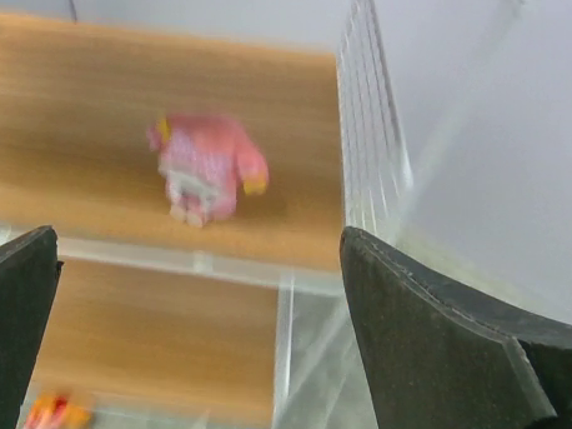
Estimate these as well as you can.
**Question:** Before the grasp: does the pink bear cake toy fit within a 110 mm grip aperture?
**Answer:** Yes.

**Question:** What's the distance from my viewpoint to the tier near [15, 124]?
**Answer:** Looking through the camera, the tier near [15, 124] is about 296 mm away.

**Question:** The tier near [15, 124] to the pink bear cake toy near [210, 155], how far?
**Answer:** distance from the tier near [15, 124] to the pink bear cake toy near [210, 155] is roughly 147 mm

